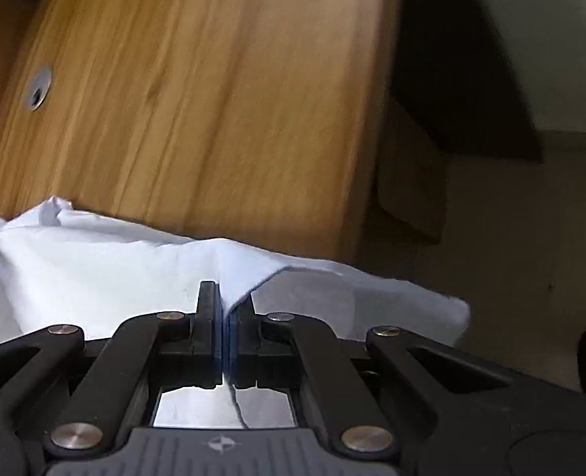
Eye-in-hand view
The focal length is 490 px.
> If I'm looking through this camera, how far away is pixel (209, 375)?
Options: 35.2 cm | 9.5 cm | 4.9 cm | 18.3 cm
9.5 cm
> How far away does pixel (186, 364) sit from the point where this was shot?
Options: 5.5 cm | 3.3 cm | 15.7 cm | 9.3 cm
9.3 cm
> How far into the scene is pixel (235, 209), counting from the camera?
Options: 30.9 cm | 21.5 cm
30.9 cm
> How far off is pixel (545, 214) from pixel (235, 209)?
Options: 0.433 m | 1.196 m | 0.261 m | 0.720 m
0.720 m
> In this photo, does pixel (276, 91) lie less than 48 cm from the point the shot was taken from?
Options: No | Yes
Yes
